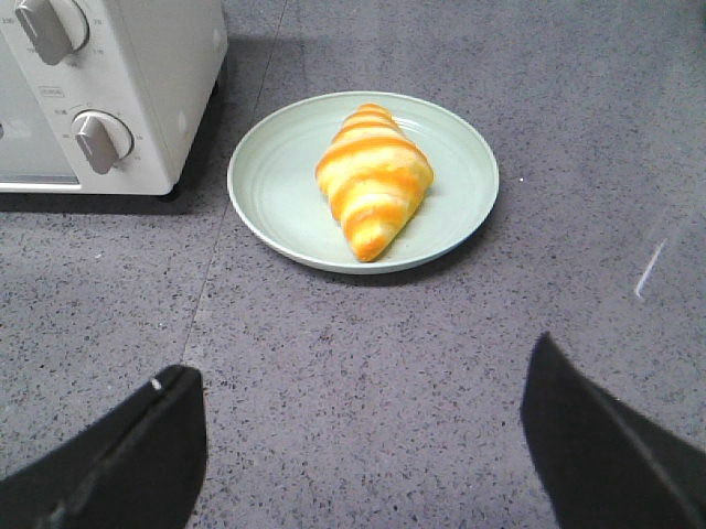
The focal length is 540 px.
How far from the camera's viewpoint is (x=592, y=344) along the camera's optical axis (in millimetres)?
328

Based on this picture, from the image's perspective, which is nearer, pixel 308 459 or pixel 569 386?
pixel 569 386

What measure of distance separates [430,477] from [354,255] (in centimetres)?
15.1

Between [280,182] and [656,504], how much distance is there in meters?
0.376

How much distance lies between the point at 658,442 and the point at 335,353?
0.255m

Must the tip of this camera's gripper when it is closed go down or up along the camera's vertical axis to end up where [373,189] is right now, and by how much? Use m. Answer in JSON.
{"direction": "up", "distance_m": 0.074}

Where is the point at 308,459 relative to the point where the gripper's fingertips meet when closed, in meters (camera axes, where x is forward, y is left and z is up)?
(0.168, 0.024, -0.076)

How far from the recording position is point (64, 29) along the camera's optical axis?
286mm

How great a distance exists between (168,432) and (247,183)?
0.326 m

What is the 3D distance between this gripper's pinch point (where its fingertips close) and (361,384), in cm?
20.0

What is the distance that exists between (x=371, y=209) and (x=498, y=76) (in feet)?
0.836

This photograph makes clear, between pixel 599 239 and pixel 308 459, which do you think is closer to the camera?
pixel 308 459

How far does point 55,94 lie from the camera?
0.320 meters

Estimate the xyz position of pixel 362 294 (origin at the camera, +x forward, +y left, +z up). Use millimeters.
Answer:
(354, -8, -28)

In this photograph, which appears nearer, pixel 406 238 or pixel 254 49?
pixel 406 238

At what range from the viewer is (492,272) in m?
0.366

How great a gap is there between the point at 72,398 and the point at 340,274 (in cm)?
17.4

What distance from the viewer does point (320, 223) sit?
0.393 metres

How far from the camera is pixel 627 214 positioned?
0.400m

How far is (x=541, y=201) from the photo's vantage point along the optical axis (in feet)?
1.349

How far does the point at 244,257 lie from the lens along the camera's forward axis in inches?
14.84

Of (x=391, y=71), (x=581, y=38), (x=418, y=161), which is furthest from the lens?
(x=581, y=38)

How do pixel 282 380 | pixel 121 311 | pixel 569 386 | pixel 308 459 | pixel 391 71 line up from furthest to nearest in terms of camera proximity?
pixel 391 71 → pixel 121 311 → pixel 282 380 → pixel 308 459 → pixel 569 386

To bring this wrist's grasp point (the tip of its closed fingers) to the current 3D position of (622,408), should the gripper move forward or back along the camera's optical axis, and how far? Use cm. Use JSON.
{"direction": "back", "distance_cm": 2.7}

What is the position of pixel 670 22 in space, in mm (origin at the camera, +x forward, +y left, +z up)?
(593, -347, 248)

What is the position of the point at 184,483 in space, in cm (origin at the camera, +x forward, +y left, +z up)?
(10.5, 3.1, -4.4)

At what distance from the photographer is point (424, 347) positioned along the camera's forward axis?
0.327 metres
